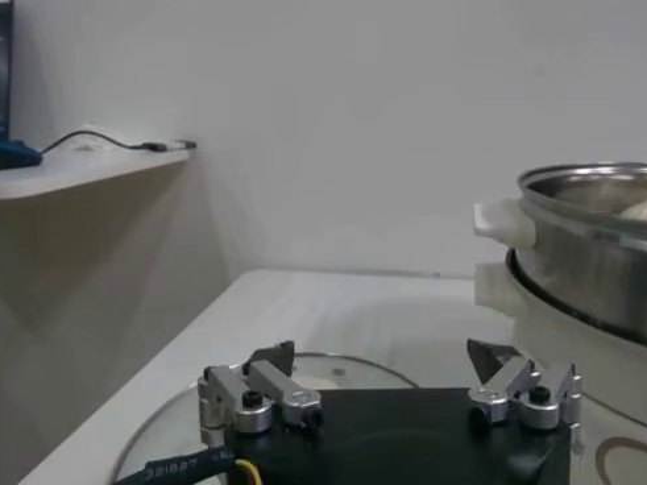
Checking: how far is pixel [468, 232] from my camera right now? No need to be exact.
0.68 metres

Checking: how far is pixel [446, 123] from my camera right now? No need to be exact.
0.63 metres

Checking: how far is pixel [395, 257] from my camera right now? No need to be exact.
0.72 metres

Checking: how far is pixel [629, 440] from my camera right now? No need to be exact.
0.26 metres

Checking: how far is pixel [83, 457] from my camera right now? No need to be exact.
0.38 metres

